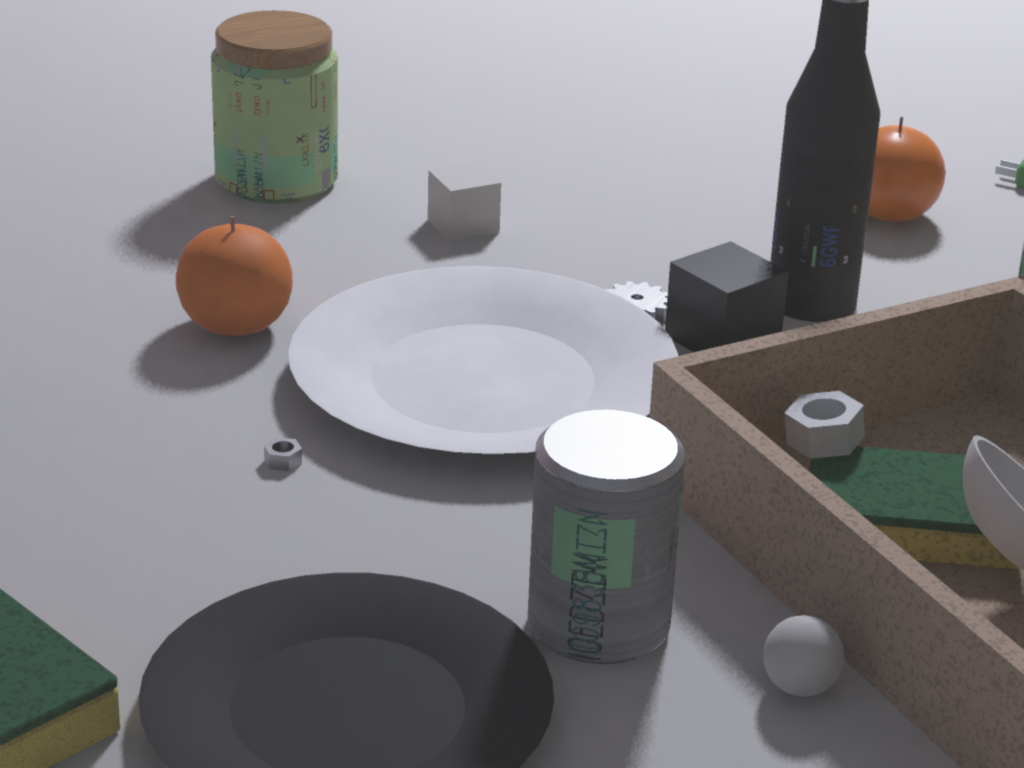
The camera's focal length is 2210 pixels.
<question>The nut seen at (x=824, y=424) closer than 200 centimetres to the lens? True or false?</question>
<answer>True</answer>
<question>Give an estimate of the distance between the nut seen at (x=824, y=424) and the ball seen at (x=803, y=656). Answer in cm. Number only.</question>
<answer>19.4</answer>
<question>Please compute the straight-line distance between the can seen at (x=604, y=535) and pixel (x=195, y=747). Answer in cm. Number only.</question>
<answer>21.9</answer>
<question>Give me the range from the camera to the ball seen at (x=803, y=656). Answer in cm. Number only.</question>
<answer>107.7</answer>
<question>Compute the depth of the can seen at (x=604, y=535) in camera coordinates. Answer in cm. Number only.</question>
<answer>107.6</answer>
<question>Estimate the distance from the camera to pixel (x=309, y=622). Answer in cm. Number only.</question>
<answer>112.7</answer>
<question>Need depth of pixel (x=11, y=424) from the camera. Answer in cm. Number only.</question>
<answer>130.4</answer>
